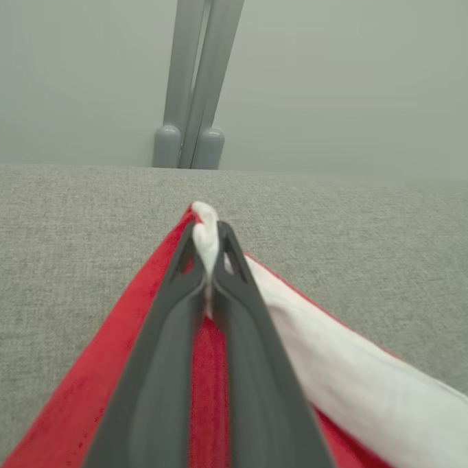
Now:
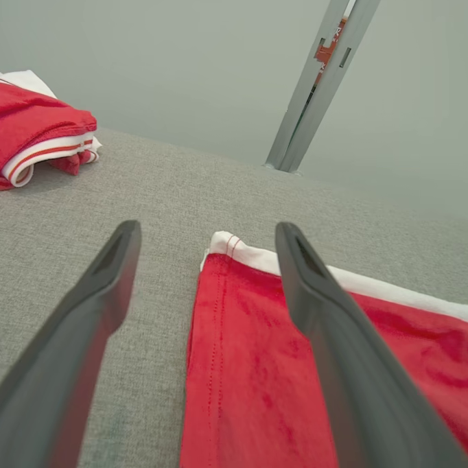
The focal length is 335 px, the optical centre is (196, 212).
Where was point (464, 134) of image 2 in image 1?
[439, 49]
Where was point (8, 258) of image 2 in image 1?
out of view
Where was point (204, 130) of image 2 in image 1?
[55, 93]
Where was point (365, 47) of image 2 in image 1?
out of view
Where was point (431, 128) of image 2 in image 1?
[395, 45]
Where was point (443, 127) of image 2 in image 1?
[412, 42]
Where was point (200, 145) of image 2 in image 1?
[58, 117]
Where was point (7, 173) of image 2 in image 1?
out of view
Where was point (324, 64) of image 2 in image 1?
out of view
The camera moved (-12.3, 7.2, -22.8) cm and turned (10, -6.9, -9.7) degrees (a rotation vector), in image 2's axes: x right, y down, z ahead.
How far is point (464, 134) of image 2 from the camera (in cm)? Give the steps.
In image 1: (439, 49)
Lens distortion: too large to triangulate
Depth ≈ 67.2 cm
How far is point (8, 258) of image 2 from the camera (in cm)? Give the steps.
In image 1: out of view, so can't triangulate
Depth ≈ 21.1 cm
